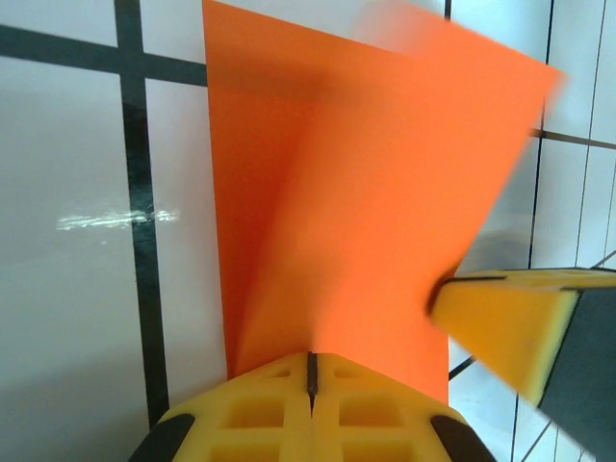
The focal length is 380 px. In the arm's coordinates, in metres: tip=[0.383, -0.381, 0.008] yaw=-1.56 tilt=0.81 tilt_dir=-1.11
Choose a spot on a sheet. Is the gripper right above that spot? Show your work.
Sheet: at (366, 192)
Going straight down, the gripper lands at: (302, 366)
Gap right in the picture ≈ 0.023 m
Gap up in the picture ≈ 0.043 m
Picture right, in the arm's axes = (cos(yaw), sin(yaw)) = (cos(-1.56), sin(-1.56)) = (0.011, -1.000)
Picture up, in the arm's axes = (-sin(yaw), cos(yaw)) = (1.000, 0.011)
Move = gap right × picture right + gap up × picture up = 0.023 × (0.011, -1.000) + 0.043 × (1.000, 0.011) = (0.043, -0.023) m
Goal = tip + move = (0.383, -0.381) + (0.043, -0.023) = (0.426, -0.404) m
Length of the move = √(0.043² + (-0.023)²) = 0.049 m
Lined up (within 0.02 m)? 0.049 ≥ 0.02, so no
